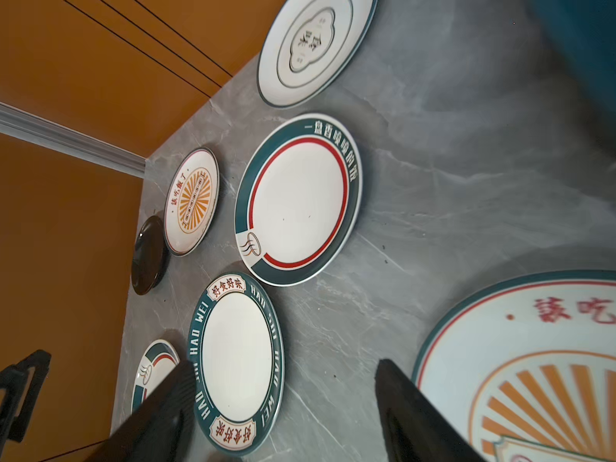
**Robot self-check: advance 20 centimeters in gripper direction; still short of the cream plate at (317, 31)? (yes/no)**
Yes.

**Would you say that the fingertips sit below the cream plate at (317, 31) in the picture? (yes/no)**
Yes.

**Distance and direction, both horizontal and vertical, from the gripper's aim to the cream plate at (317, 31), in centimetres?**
3.8 to the right, 14.7 up

